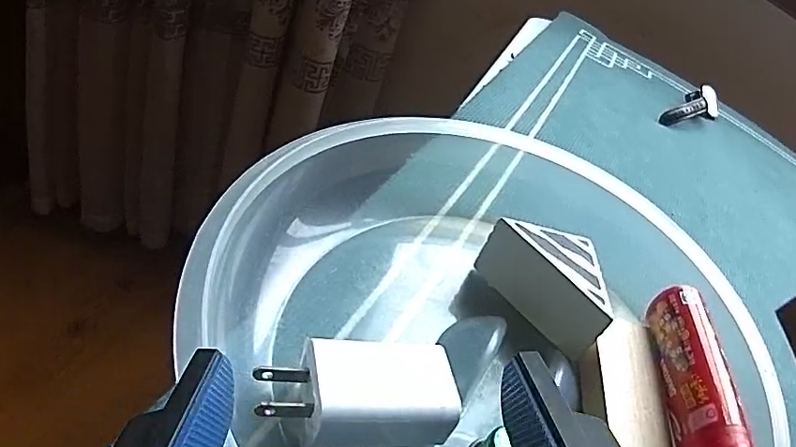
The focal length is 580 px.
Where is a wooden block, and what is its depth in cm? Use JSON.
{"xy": [620, 376], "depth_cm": 18.9}
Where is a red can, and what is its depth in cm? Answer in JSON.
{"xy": [708, 426], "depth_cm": 15.9}
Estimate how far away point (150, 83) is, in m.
0.83
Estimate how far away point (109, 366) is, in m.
0.88
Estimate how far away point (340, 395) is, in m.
0.15
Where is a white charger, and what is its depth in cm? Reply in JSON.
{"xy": [353, 393], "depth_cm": 15.1}
